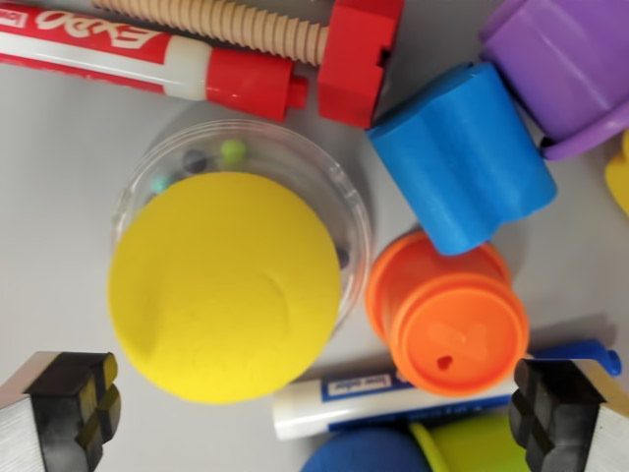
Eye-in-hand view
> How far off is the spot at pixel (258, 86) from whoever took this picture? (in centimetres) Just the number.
14.2
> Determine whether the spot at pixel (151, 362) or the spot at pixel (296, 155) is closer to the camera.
spot at pixel (151, 362)
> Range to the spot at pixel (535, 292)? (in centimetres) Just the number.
18.0
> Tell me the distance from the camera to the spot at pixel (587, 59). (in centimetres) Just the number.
11.3
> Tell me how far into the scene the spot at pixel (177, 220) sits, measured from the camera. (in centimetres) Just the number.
12.1
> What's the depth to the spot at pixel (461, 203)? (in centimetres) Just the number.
13.7
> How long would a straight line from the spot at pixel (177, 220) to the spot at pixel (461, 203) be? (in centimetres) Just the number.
7.5
